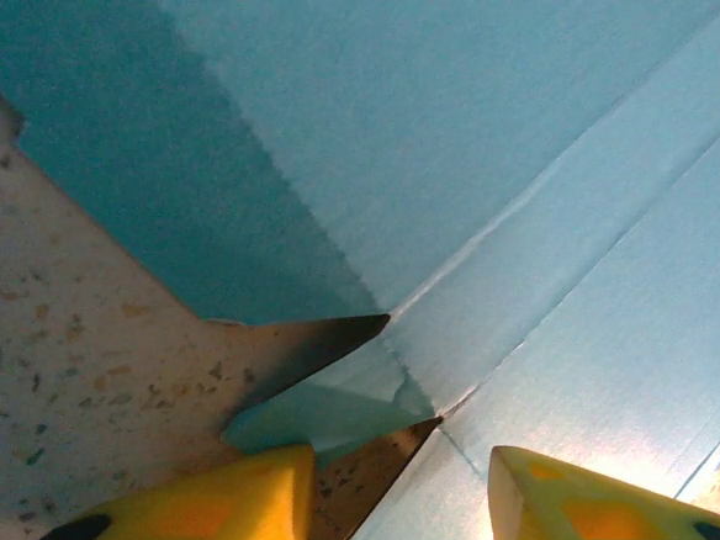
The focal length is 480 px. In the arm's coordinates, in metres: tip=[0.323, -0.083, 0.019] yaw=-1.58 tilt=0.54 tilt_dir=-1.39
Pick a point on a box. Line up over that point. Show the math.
Box: at (529, 160)
Spot straight below the gripper: (376, 442)
Error right in the image ~ 0.034 m
Error up in the image ~ 0.055 m
Image right, in the arm's axes = (cos(yaw), sin(yaw)) = (cos(-1.58), sin(-1.58)) = (-0.009, -1.000)
Image up, in the arm's axes = (-sin(yaw), cos(yaw)) = (1.000, -0.009)
Move = error right * image right + error up * image up = 0.034 * (-0.009, -1.000) + 0.055 * (1.000, -0.009) = (0.055, -0.034) m
New position = tip + move = (0.323, -0.083) + (0.055, -0.034) = (0.378, -0.117) m
Distance to move = sqrt(0.055**2 + (-0.034)**2) = 0.065 m
Lined up before the move (within 0.02 m)? 0.065 >= 0.02, so no
